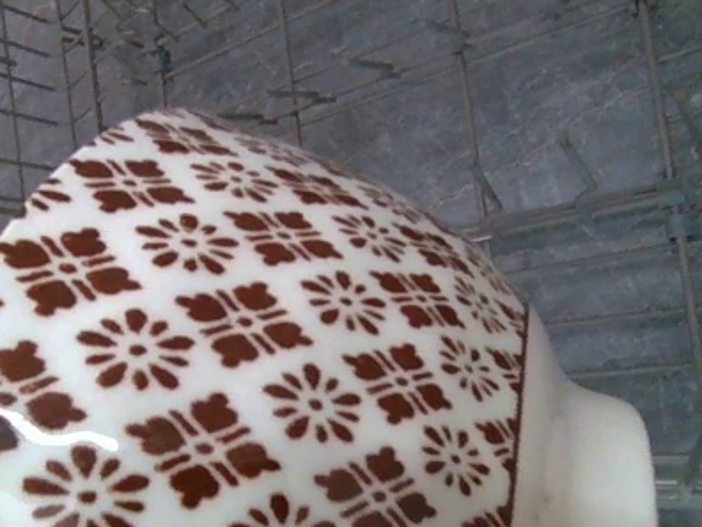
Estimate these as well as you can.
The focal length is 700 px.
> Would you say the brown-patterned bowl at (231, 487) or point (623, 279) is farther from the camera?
Point (623, 279).
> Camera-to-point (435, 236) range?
8.2cm.
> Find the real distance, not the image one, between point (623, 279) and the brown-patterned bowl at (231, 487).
35.8cm.
